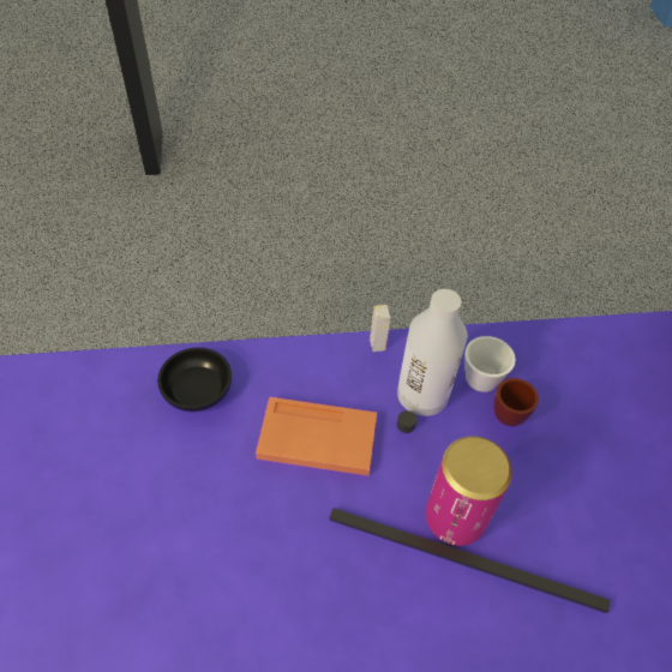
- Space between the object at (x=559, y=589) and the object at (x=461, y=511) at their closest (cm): 0.4 cm
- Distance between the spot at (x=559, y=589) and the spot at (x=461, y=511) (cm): 14.1 cm
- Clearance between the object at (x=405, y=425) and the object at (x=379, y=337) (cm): 9.8 cm
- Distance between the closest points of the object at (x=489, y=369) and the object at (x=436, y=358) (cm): 1.9 cm
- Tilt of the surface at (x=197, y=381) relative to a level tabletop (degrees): 0°
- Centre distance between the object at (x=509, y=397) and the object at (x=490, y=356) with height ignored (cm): 5.7 cm
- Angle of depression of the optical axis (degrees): 53°
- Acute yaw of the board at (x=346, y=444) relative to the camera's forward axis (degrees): 84°
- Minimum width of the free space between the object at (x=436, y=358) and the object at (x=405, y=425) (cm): 0.8 cm
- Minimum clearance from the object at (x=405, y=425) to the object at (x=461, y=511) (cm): 7.7 cm
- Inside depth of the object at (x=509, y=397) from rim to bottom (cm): 3.6 cm
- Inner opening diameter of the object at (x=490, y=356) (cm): 5.2 cm
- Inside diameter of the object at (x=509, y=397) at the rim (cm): 4.0 cm
